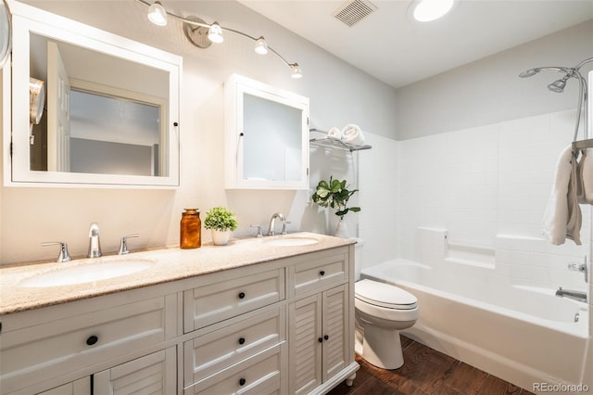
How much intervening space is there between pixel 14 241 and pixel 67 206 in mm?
212

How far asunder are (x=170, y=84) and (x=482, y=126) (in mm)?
2649

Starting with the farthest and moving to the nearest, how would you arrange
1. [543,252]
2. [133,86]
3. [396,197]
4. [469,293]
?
[396,197] > [469,293] > [543,252] > [133,86]

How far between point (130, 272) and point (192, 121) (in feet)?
2.82

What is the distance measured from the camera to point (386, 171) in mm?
2766

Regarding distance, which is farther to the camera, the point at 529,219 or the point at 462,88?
the point at 462,88

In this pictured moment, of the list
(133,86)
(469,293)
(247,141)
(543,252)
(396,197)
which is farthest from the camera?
(396,197)

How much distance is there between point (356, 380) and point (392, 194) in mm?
1926

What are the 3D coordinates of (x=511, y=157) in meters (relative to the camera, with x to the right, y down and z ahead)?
(1.90, -0.36, 2.12)

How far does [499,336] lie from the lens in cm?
159

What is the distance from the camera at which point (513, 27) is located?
1859 millimetres

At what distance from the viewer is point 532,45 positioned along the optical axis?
2020 mm

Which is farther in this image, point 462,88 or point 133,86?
point 462,88

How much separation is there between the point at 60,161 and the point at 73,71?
0.41 metres

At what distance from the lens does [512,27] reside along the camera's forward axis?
6.10ft

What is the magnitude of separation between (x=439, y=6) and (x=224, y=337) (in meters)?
2.34

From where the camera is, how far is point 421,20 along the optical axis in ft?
5.80

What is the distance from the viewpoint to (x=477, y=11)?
1.70 meters

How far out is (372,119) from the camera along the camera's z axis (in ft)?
8.55

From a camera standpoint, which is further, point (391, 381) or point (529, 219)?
point (529, 219)

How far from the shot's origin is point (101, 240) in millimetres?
1152

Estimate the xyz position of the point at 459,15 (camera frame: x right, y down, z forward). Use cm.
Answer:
(117, -131, 173)

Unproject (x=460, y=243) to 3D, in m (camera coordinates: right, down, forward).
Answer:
(1.65, 0.46, 2.41)
